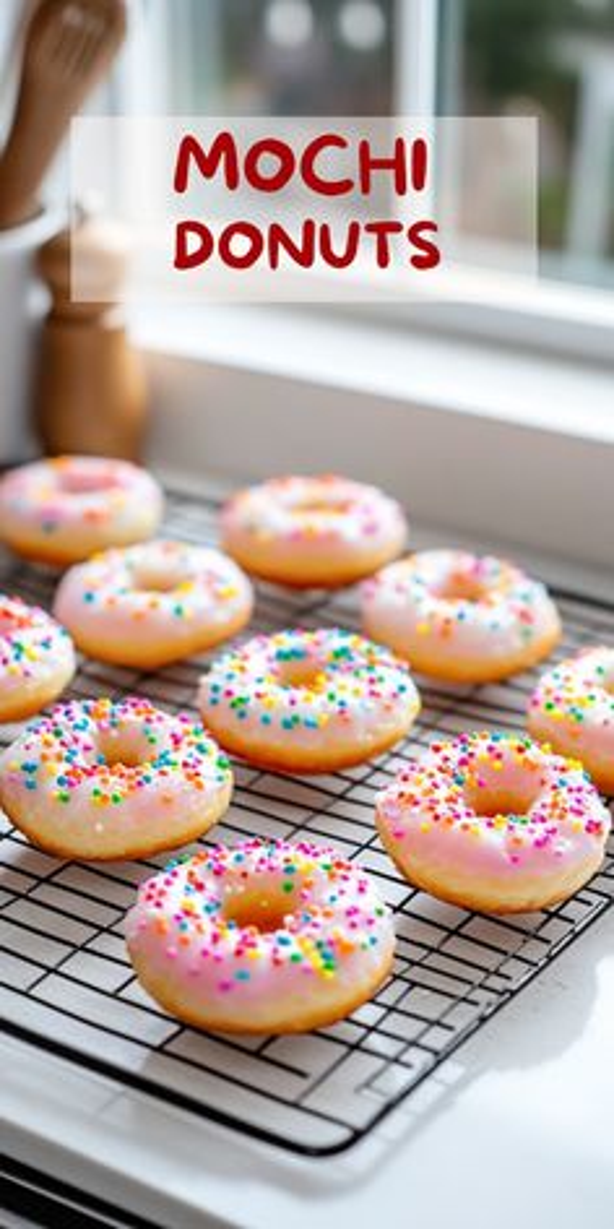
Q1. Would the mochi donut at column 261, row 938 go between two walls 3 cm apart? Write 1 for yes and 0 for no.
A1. 0

